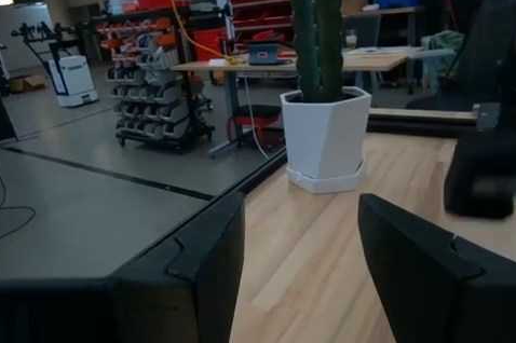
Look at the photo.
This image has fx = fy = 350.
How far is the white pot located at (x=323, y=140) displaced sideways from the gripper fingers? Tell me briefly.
Around 6 centimetres to the right.
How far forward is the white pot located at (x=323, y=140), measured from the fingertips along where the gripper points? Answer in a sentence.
The white pot located at (x=323, y=140) is 38 centimetres ahead.
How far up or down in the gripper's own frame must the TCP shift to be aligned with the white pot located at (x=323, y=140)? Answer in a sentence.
The gripper's vertical error to the white pot located at (x=323, y=140), expressed in its own frame, is 10 centimetres down.
